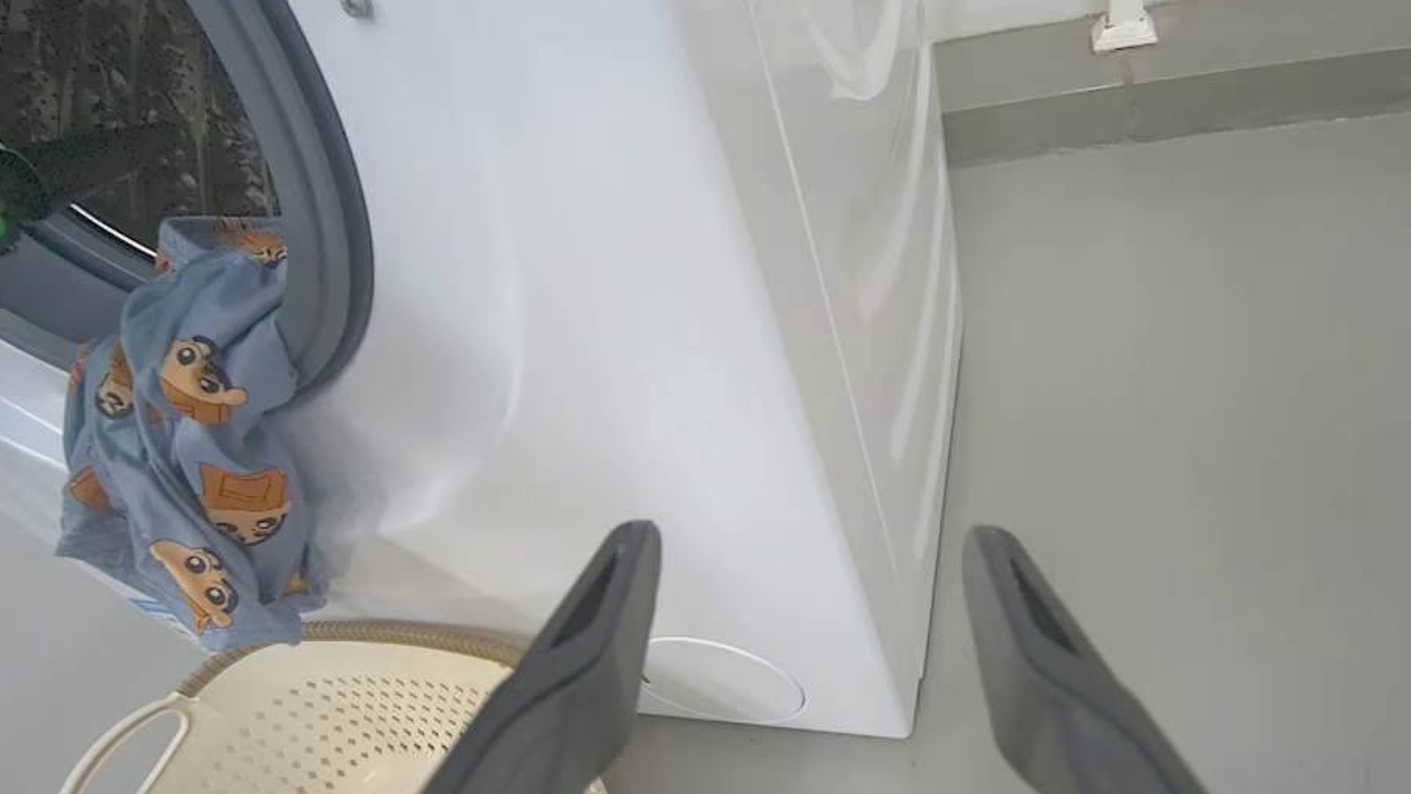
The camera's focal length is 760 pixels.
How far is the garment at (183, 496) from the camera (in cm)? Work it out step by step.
Real size ≈ 15.9 cm
Endpoints: (157, 277), (201, 641)
Size in the image = √((201 − 157)² + (641 − 277)²) = 367 px
Distance from the camera = focal length × real size ÷ size in the image = 760 × 15.9 ÷ 367 = 32.9 cm
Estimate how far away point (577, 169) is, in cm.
20.3
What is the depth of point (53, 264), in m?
0.372
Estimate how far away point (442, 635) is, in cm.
43.1
